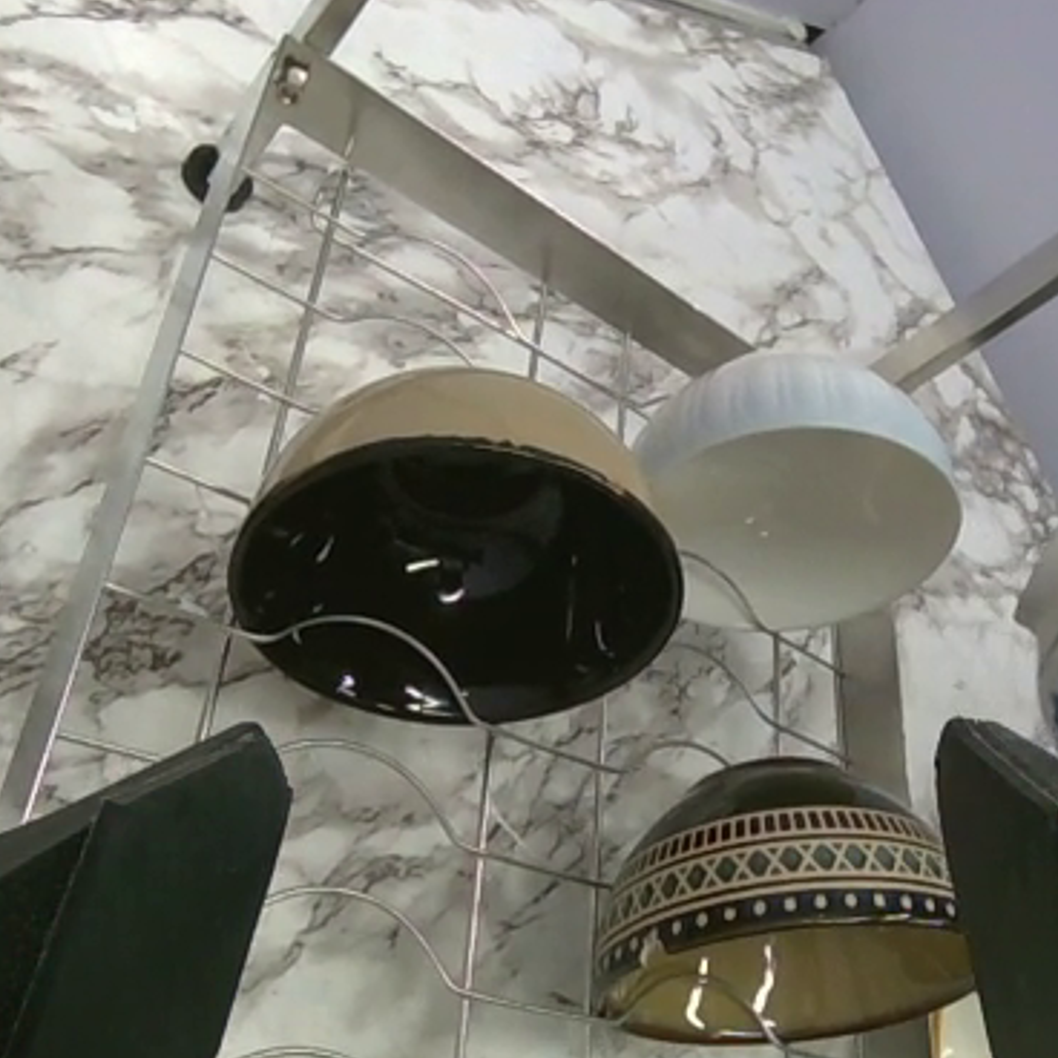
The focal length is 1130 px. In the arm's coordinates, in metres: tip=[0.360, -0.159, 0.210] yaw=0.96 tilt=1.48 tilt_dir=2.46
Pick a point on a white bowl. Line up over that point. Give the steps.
White bowl: pixel (797, 472)
Spot straight below the gripper: (110, 1015)
Error right in the image ≈ 0.133 m
Error up in the image ≈ 0.166 m
Image right, in the arm's axes = (cos(yaw), sin(yaw)) = (cos(0.96), sin(0.96)) = (0.574, 0.819)
Image up, in the arm's axes = (-sin(yaw), cos(yaw)) = (-0.819, 0.574)
Move = error right × image right + error up × image up = 0.133 × (0.574, 0.819) + 0.166 × (-0.819, 0.574) = (-0.060, 0.204) m
New position = tip + move = (0.360, -0.159) + (-0.060, 0.204) = (0.300, 0.045) m
Distance to move = √((-0.060)² + 0.204²) = 0.213 m
Lined up before moving (within 0.02 m)? 0.213 ≥ 0.02, so no
